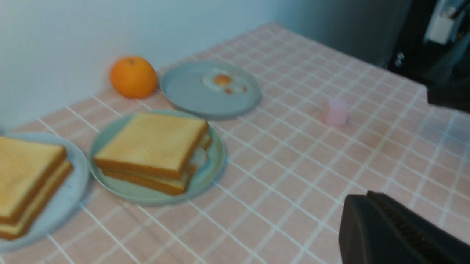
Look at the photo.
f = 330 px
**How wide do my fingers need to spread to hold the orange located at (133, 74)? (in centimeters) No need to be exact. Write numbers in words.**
eight centimetres

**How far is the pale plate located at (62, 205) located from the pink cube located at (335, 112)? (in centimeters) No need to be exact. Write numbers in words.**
forty-four centimetres

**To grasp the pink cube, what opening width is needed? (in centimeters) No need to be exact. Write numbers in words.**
four centimetres

